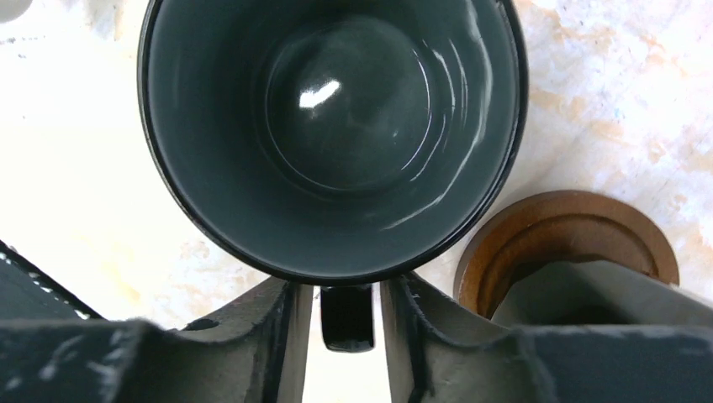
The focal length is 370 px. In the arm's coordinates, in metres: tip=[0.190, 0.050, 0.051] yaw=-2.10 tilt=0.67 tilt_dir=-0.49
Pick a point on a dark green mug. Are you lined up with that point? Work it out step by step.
Dark green mug: at (333, 108)
Where the gripper would land if lowered vertically: (350, 227)
Error right in the image ≈ -0.007 m
Error up in the image ≈ 0.059 m
Image right, in the arm's axes = (cos(yaw), sin(yaw)) = (cos(-2.10), sin(-2.10)) = (-0.505, -0.863)
Image up, in the arm's axes = (-sin(yaw), cos(yaw)) = (0.863, -0.505)
Move = error right × image right + error up × image up = -0.007 × (-0.505, -0.863) + 0.059 × (0.863, -0.505) = (0.054, -0.024) m
New position = tip + move = (0.190, 0.050) + (0.054, -0.024) = (0.244, 0.026) m
Distance to move = √(0.054² + (-0.024)²) = 0.059 m
Lined up (within 0.02 m)? 0.059 ≥ 0.02, so no
